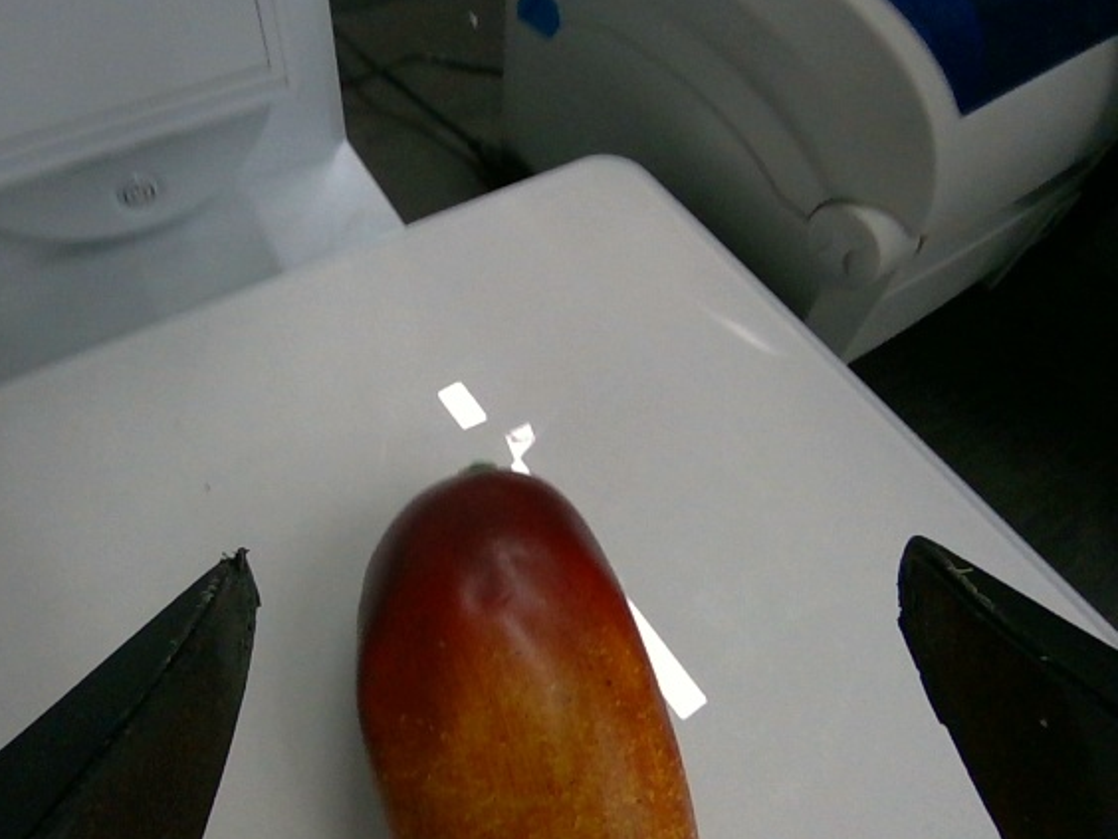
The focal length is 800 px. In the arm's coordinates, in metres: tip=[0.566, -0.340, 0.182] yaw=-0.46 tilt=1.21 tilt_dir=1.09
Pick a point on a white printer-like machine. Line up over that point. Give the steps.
White printer-like machine: pixel (869, 82)
Going straight down, the gripper lands at: (541, 704)
Gap right in the picture ≈ 0.107 m
Gap up in the picture ≈ 0.176 m
Picture right, in the arm's axes = (cos(yaw), sin(yaw)) = (cos(-0.46), sin(-0.46)) = (0.896, -0.444)
Picture up, in the arm's axes = (-sin(yaw), cos(yaw)) = (0.444, 0.896)
Move = gap right × picture right + gap up × picture up = 0.107 × (0.896, -0.444) + 0.176 × (0.444, 0.896) = (0.174, 0.110) m
Target = tip + move = (0.566, -0.340) + (0.174, 0.110) = (0.740, -0.230) m
Length of the move = √(0.174² + 0.110²) = 0.206 m
Lined up before moving (within 0.02 m)? 0.206 ≥ 0.02, so no
